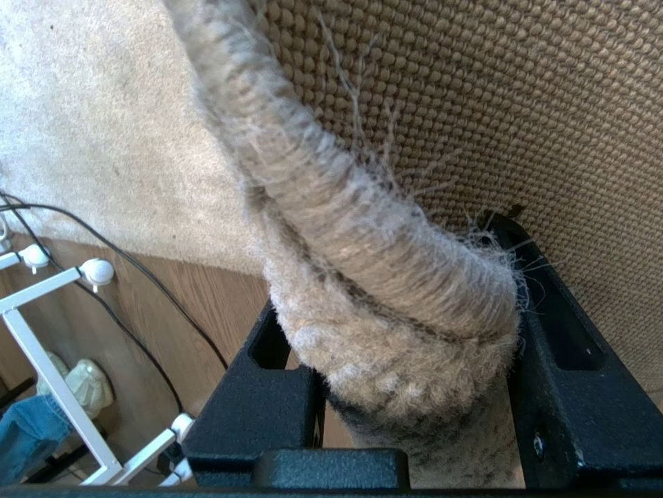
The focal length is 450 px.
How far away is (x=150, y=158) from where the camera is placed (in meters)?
0.612

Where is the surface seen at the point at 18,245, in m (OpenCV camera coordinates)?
(-0.628, -0.006, 0.961)

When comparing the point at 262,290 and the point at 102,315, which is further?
the point at 102,315

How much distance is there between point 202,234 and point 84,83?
24.5 centimetres

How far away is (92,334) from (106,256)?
1.025ft

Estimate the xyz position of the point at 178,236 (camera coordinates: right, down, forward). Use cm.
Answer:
(-21.6, -1.7, 66.3)

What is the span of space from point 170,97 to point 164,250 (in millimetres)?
259

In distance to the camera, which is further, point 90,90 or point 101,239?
point 101,239

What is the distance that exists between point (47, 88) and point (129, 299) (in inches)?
14.32

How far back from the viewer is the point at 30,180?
868 mm

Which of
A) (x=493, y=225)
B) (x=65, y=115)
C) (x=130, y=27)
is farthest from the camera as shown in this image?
(x=65, y=115)

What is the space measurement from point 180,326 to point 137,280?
0.108 metres

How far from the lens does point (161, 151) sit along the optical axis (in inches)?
23.18

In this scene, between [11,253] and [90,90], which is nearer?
[90,90]

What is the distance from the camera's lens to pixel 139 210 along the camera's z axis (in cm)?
69.7

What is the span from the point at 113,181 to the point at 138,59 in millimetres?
230

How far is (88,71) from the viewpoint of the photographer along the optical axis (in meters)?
0.597

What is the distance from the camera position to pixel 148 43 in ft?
1.660

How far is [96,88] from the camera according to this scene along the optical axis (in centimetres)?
60.6

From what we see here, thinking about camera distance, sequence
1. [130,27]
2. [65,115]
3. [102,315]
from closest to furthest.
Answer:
[130,27], [65,115], [102,315]

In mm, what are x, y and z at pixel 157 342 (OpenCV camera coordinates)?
(-323, 174, 865)

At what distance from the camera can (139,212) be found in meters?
0.700

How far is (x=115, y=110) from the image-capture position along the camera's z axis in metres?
0.603
